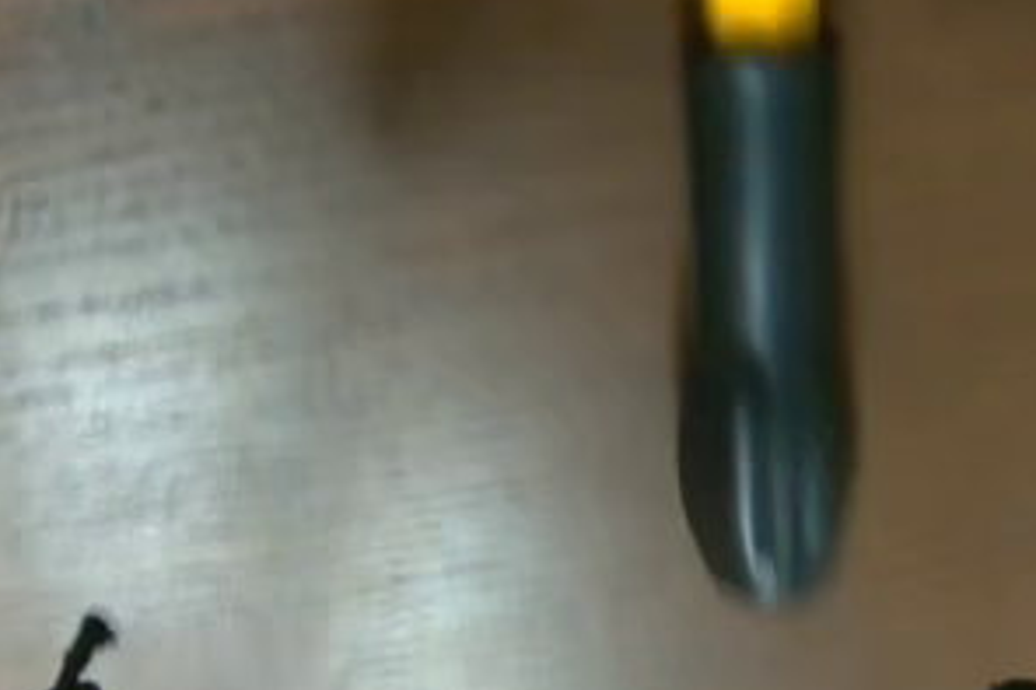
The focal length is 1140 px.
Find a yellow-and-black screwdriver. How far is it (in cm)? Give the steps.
Position in the image: (768, 422)
Edges: (691, 169), (838, 169)
Span in pixels = 838 - 691 = 147 px
Real span ≈ 1.7 cm
Distance from the camera = focal length · real span / span in pixels = 1140 · 1.7 / 147 = 13.2 cm
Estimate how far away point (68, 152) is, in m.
0.134
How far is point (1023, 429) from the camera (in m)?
0.163
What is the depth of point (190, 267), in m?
0.142
